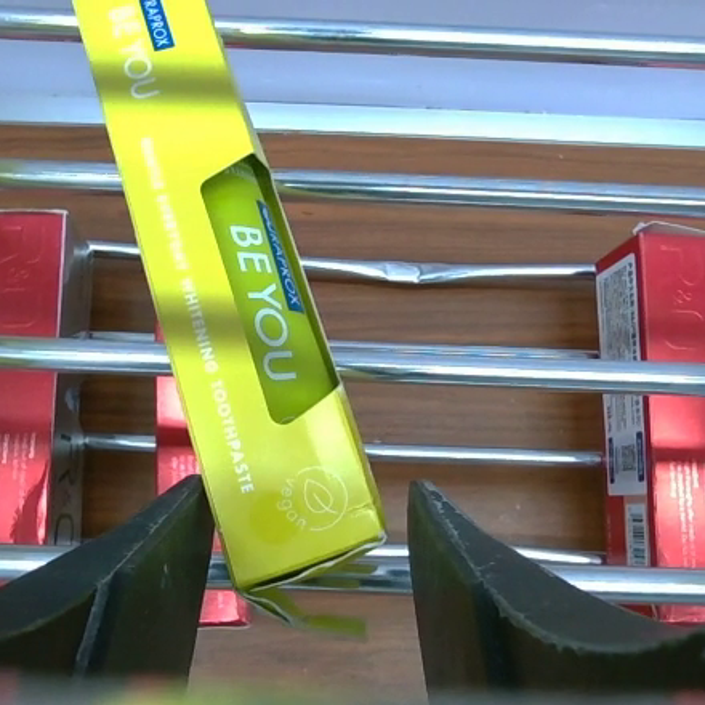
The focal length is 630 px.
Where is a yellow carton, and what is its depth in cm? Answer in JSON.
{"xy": [281, 452], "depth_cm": 13.2}
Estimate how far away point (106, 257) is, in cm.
37.0
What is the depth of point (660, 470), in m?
0.284
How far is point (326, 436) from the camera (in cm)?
13.3
